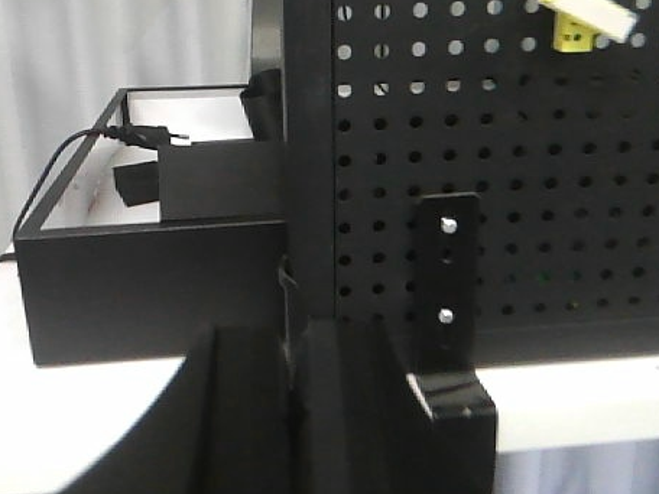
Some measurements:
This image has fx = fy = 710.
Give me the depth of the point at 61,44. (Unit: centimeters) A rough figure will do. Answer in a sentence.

The point at 61,44 lies at roughly 100 cm from the camera.

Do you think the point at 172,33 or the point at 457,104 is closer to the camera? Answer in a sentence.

When the point at 172,33 and the point at 457,104 are compared by distance to the camera, the closer is the point at 457,104.

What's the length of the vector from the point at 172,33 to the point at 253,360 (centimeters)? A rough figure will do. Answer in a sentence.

The direct distance between the point at 172,33 and the point at 253,360 works out to 99 cm.

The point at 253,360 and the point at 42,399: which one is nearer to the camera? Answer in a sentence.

From the camera's viewpoint, the closer of the point at 253,360 and the point at 42,399 is the point at 253,360.

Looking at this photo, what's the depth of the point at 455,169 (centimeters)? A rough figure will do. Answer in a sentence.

The camera is separated from the point at 455,169 by 32 cm.

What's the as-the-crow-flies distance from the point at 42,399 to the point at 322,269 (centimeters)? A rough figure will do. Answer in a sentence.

Taking depth into account, the point at 42,399 and the point at 322,269 are 15 cm apart.

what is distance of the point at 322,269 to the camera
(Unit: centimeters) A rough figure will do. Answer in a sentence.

As far as I can tell, the point at 322,269 is 33 cm from the camera.

